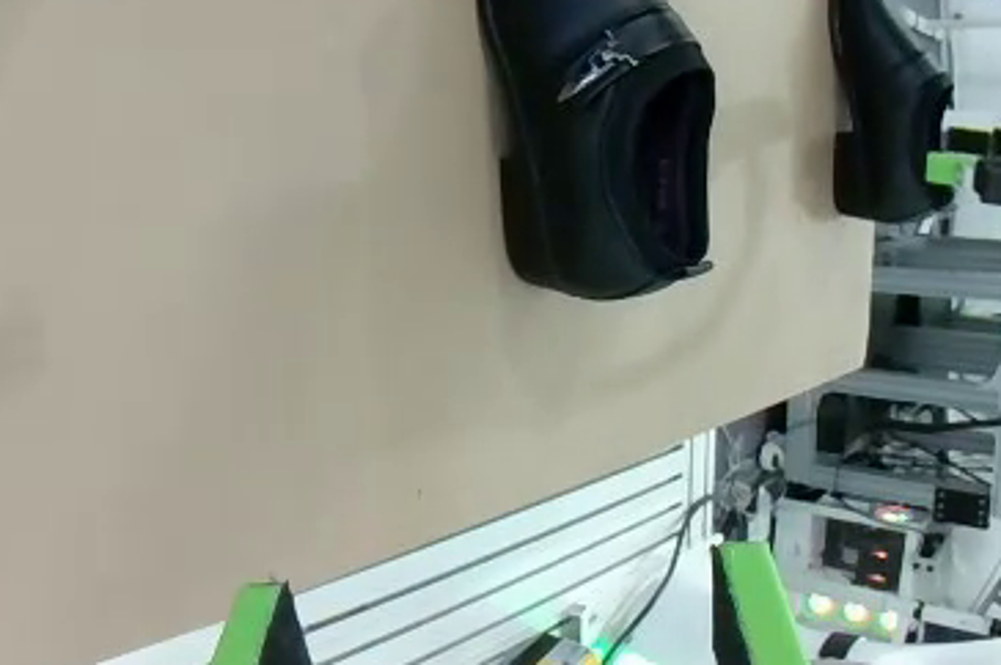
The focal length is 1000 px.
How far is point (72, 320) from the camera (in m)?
0.36
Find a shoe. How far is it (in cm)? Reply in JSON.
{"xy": [598, 67], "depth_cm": 46.9}
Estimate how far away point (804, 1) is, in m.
0.77
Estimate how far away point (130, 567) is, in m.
0.38
